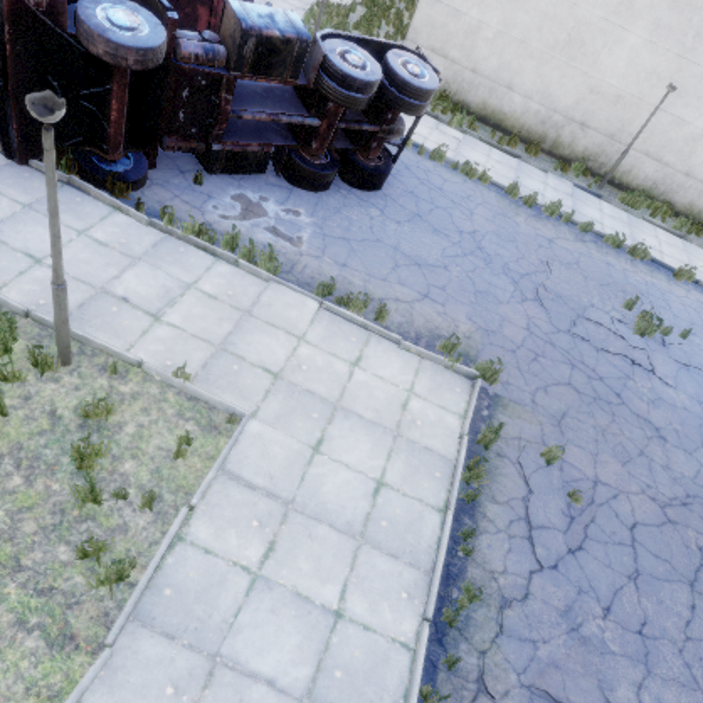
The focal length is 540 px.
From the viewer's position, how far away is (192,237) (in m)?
9.64

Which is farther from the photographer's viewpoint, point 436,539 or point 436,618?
point 436,539

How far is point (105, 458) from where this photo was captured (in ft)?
20.4

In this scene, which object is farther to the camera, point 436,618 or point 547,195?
point 547,195

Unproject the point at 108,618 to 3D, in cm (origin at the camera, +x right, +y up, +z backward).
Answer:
(-242, -266, -498)

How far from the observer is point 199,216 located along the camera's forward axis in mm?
10447

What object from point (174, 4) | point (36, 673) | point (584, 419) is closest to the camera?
point (36, 673)

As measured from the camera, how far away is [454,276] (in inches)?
476

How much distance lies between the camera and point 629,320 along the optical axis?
13.3 m

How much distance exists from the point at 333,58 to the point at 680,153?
46.3 ft

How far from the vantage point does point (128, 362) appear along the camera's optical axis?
7.32 m

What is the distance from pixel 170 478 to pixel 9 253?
4.57m

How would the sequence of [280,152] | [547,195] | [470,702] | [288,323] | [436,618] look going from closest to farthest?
[470,702], [436,618], [288,323], [280,152], [547,195]

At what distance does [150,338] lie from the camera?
7817 mm

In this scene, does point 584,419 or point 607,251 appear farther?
point 607,251

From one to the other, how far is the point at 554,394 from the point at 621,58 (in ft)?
44.2

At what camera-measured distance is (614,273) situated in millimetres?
15099

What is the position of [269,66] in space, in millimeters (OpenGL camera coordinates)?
(-1503, 5070, -10346)

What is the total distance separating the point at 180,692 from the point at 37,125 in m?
9.08

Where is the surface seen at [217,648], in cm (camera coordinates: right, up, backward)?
(-137, -304, -512)

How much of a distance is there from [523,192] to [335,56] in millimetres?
8300

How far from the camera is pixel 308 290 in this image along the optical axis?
9957 millimetres

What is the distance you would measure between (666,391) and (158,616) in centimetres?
1099
